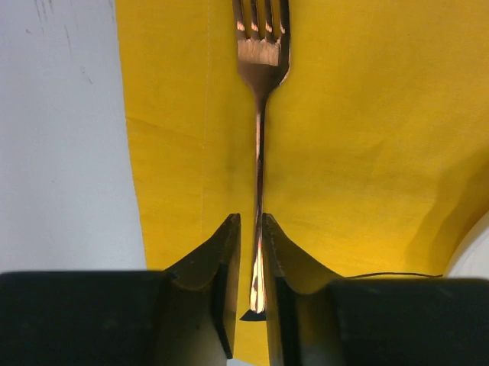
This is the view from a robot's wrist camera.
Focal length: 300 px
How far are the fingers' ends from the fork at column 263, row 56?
roughly 7.7 centimeters
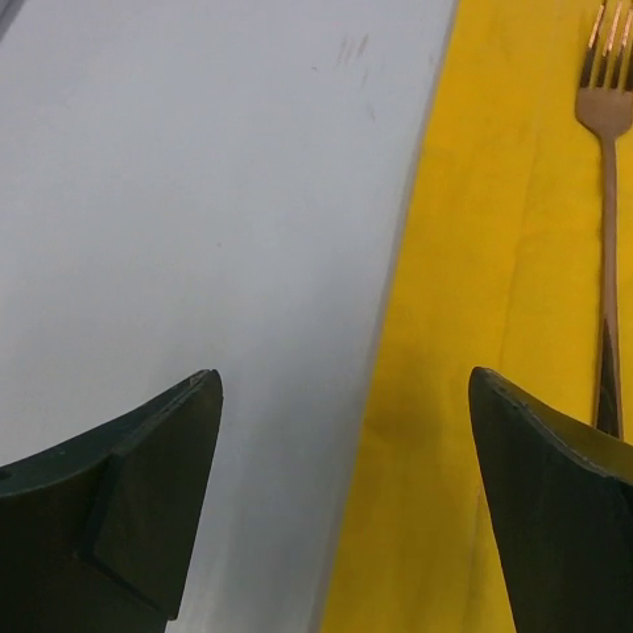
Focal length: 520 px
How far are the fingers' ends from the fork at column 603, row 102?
roughly 16.9 centimeters
